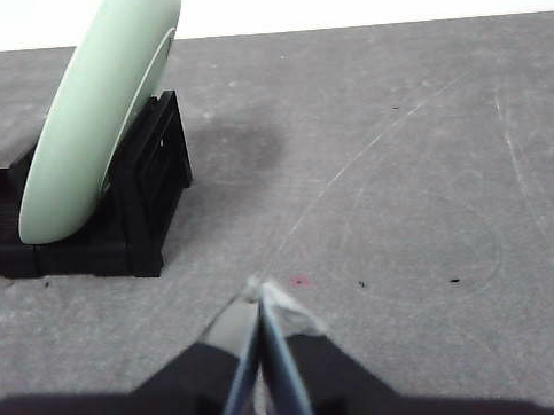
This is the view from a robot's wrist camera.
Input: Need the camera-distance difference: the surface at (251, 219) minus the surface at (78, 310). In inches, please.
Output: 2.5 in
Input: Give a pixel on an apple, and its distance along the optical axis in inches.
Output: I don't see an apple.
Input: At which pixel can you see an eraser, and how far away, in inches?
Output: This photo doesn't show any eraser.
